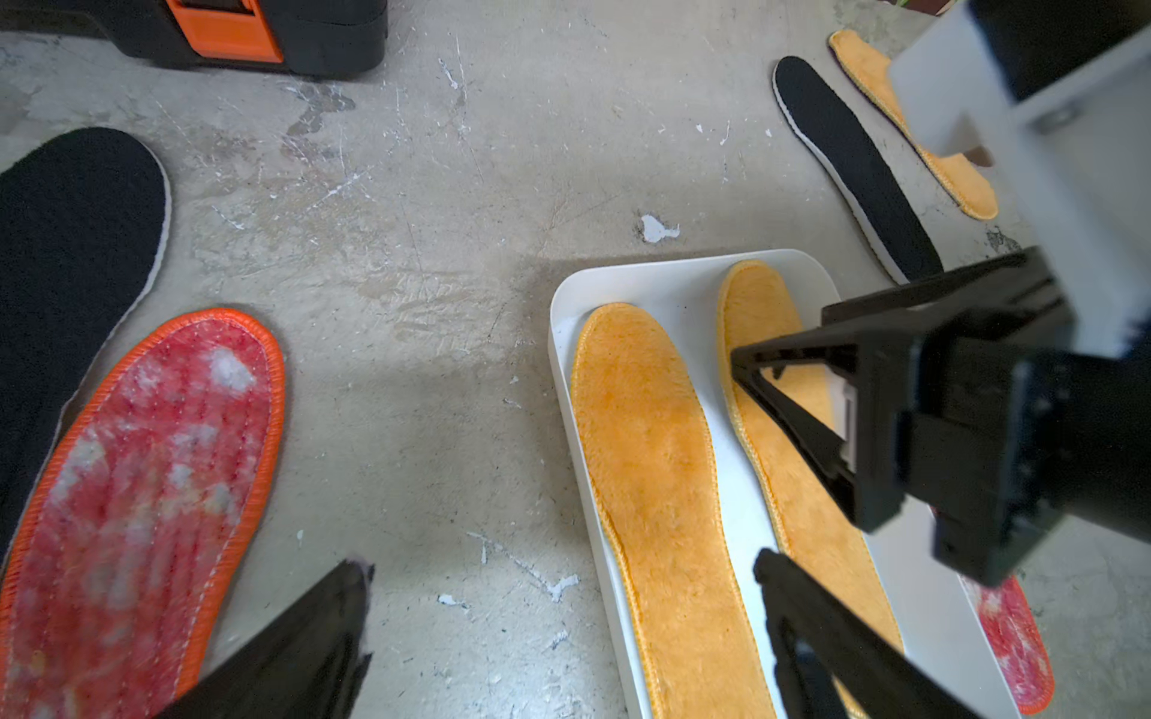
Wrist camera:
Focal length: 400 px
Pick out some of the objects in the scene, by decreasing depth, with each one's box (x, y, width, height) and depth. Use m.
1. orange shoe insole: [828, 30, 170, 190], 0.417 m
2. black shoe insole: [773, 56, 171, 228], 0.366 m
3. red shoe insole: [960, 577, 95, 138], 0.251 m
4. orange shoe insole: [571, 304, 204, 415], 0.214 m
5. white plastic tray: [549, 249, 470, 470], 0.210 m
6. red shoe insole: [0, 309, 285, 409], 0.154 m

